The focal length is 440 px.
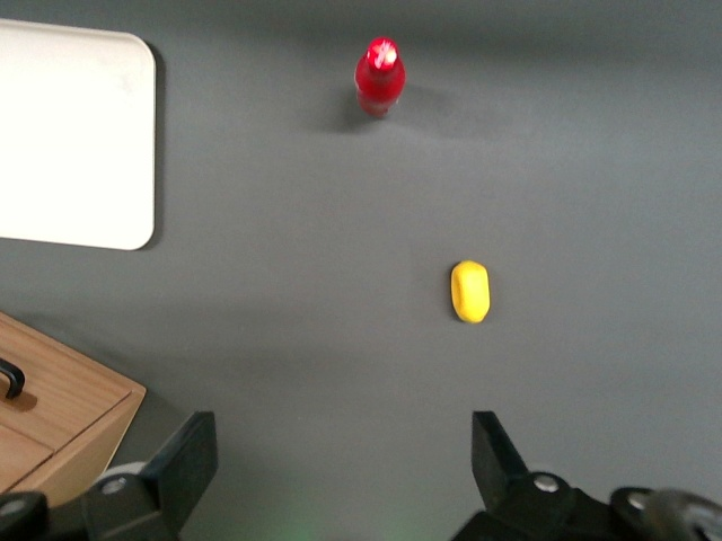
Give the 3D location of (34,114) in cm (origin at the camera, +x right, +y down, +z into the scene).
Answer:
(-42.2, -20.0, 54.8)

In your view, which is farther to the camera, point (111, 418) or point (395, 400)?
point (395, 400)

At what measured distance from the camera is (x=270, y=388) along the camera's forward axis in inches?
24.35

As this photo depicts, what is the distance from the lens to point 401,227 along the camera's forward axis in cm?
57.5

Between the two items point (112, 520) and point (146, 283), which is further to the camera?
point (146, 283)

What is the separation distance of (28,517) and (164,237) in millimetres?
538

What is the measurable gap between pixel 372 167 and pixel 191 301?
0.306 m

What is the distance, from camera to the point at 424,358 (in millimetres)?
610

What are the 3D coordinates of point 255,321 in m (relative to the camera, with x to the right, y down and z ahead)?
(-0.153, 0.070, 0.600)

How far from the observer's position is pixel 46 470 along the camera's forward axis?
42.9 cm

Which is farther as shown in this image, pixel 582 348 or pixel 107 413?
pixel 582 348

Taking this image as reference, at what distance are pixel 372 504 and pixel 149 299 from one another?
0.445 m

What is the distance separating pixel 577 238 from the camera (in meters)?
0.579

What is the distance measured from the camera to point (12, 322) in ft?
1.930

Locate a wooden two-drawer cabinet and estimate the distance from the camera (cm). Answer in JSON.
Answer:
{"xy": [58, 405], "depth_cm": 50.6}

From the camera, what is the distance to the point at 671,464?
0.643 metres

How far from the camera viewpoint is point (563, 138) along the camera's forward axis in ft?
1.818

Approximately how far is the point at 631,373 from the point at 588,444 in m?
0.123
